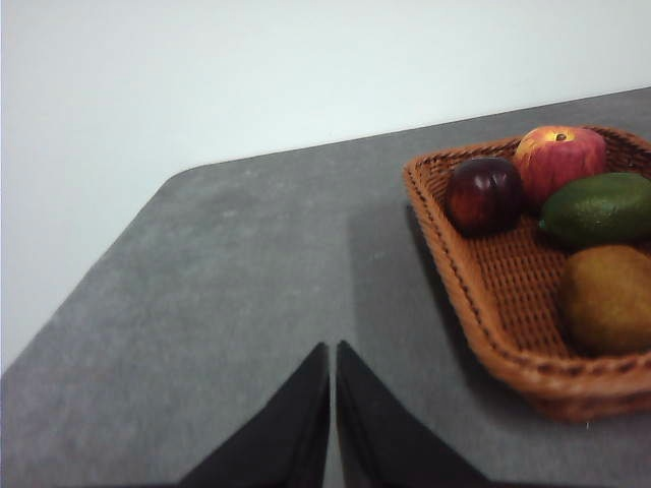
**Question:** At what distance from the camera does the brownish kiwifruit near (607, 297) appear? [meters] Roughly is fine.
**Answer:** Approximately 0.24 meters.

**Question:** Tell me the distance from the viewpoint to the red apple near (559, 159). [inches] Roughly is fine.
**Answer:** It's roughly 14 inches from the lens.

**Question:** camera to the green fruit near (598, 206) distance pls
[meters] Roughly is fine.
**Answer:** Its depth is about 0.32 meters.

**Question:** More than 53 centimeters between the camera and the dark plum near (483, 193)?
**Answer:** No

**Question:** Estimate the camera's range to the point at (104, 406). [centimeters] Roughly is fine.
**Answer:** The depth is 31 centimeters.

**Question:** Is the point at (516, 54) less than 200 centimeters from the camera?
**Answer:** Yes

